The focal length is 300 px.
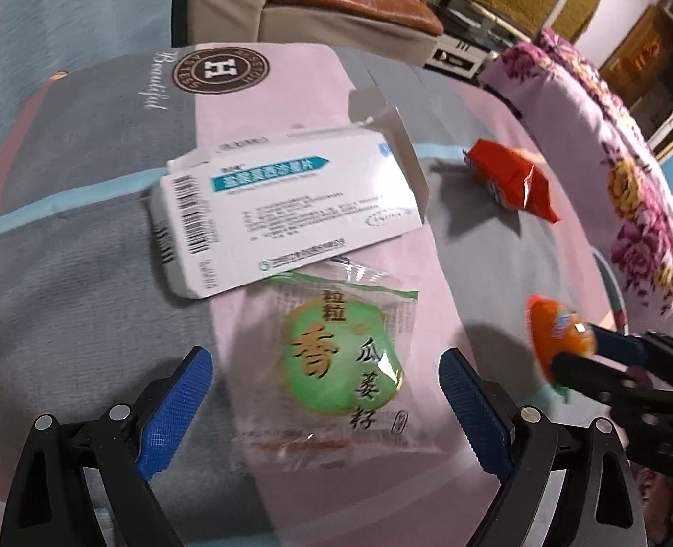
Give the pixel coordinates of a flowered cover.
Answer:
[626,168]

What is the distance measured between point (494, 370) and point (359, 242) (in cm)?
11.4

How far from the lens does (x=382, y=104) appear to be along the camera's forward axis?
0.16 m

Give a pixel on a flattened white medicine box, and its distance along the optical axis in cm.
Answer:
(283, 207), 13.4 cm

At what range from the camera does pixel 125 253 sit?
122mm

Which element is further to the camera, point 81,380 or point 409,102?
point 409,102

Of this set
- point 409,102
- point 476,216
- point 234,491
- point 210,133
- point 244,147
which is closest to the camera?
point 234,491

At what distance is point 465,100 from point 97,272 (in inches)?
14.77

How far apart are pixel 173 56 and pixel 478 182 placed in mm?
289

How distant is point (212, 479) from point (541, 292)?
9.80 inches

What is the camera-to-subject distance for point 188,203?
119 millimetres

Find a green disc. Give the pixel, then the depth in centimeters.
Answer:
(339, 364), 10.5 centimeters

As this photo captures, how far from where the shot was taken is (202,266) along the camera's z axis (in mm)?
119

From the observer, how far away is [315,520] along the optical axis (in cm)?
10.4

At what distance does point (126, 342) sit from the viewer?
0.11 meters

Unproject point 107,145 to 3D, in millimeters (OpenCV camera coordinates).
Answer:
(-148, -84, 141)

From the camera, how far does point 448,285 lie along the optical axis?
17.3 cm

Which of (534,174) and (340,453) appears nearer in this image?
(340,453)

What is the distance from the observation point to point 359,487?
0.12 meters

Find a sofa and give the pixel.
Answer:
(347,7)

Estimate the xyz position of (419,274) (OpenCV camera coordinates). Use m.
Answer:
(0.048, 0.001, 0.168)
